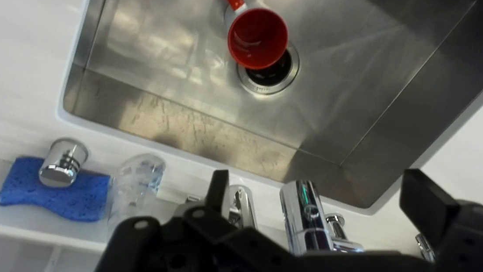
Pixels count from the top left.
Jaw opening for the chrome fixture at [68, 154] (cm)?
4.2 cm wide.
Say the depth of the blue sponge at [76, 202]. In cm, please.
I'd estimate 40.7 cm.
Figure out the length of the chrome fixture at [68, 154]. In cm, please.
Roughly 6.6 cm at its longest.
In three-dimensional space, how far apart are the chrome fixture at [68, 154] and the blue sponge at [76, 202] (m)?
Estimated: 0.062 m.
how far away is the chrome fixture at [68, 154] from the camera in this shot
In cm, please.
Roughly 41.0 cm.
